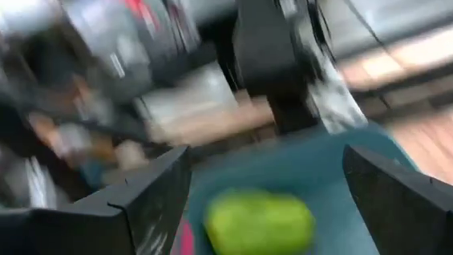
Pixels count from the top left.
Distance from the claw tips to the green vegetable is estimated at 14.2 cm.
